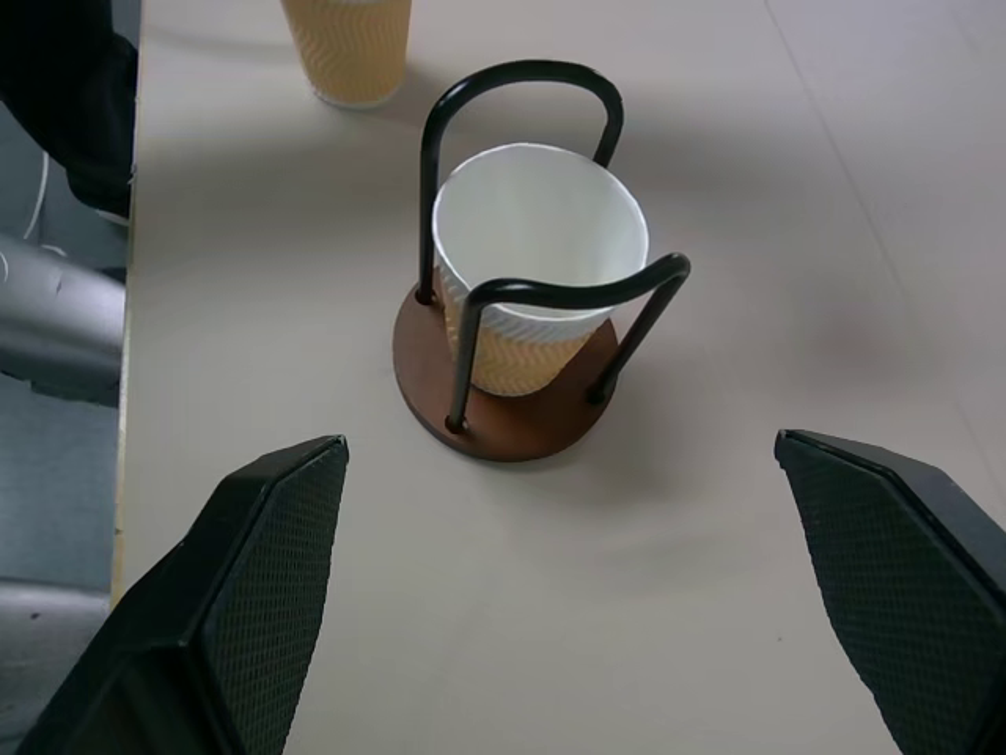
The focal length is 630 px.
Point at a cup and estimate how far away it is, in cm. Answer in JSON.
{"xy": [351, 43], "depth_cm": 29.8}
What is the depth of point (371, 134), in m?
0.337
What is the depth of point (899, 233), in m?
0.365
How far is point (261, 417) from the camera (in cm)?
27.3
